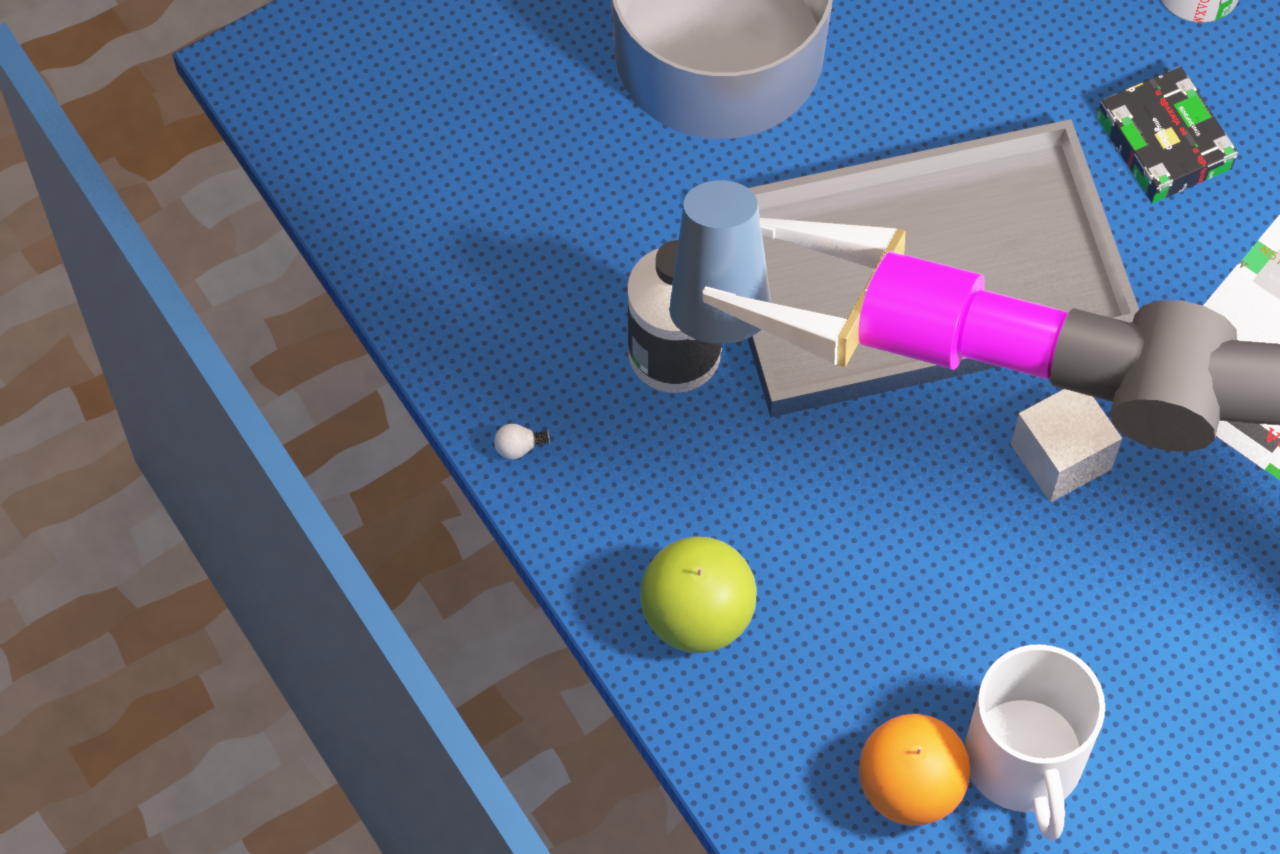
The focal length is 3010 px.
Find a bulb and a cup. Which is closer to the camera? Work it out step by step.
Bulb: at (518, 440), depth ≈ 219.4 cm
Cup: at (718, 260), depth ≈ 187.2 cm
Compare the depths: 187.2 < 219.4
Closer to the camera: cup
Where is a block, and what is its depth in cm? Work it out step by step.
Position in the image: (1065, 442)
Edges: (1039, 402), (1092, 479)
Apparent size = √((1092 − 1039)² + (479 − 402)²) = 93 px
Actual size ≈ 7.1 cm
Depth = focal length × actual size ÷ apparent size = 3010 × 7.1 ÷ 93 = 229.8 cm
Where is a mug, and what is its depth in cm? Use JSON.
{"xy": [1034, 723], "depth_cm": 212.3}
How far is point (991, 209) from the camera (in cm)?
230.1
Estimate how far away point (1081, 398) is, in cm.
217.7
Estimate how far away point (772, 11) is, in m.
2.377
